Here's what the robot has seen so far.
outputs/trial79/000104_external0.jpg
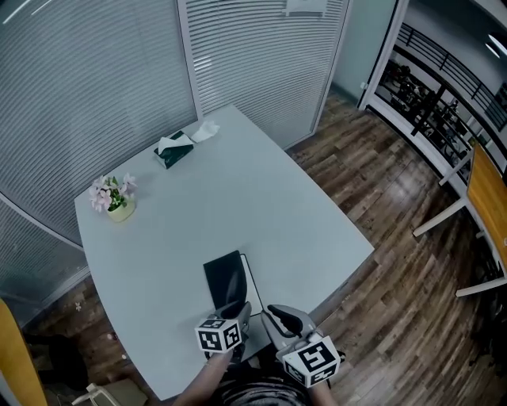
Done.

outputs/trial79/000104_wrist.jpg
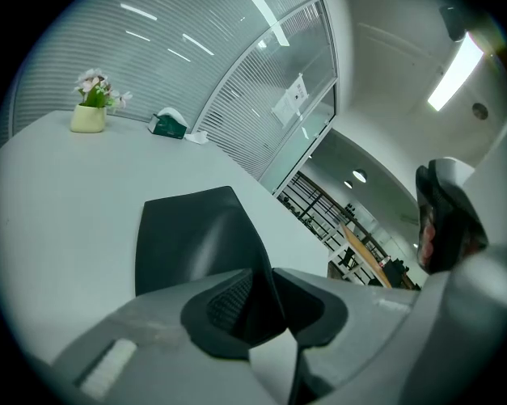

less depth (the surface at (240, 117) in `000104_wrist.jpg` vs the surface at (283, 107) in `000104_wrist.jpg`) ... The surface at (240, 117) in `000104_wrist.jpg`
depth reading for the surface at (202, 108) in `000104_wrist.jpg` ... 601mm
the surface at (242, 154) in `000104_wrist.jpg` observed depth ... 1112mm
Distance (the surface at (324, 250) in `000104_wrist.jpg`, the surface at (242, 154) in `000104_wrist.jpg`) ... 1015mm
